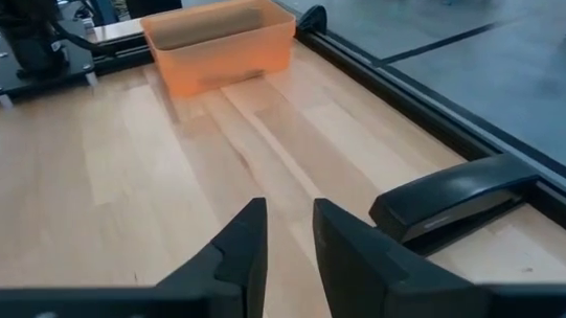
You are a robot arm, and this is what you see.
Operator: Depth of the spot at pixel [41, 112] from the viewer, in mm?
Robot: It's roughly 403 millimeters from the lens.
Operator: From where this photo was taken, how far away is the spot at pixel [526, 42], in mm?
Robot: That's 2459 millimeters.
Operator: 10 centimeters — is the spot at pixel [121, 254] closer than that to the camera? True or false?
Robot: False
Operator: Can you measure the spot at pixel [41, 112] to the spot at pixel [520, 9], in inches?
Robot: Best guess: 140.0 inches.
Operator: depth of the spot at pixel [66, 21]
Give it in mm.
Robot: The spot at pixel [66, 21] sits about 499 millimeters away.
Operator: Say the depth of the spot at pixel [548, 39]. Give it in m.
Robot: Depth: 2.494 meters.
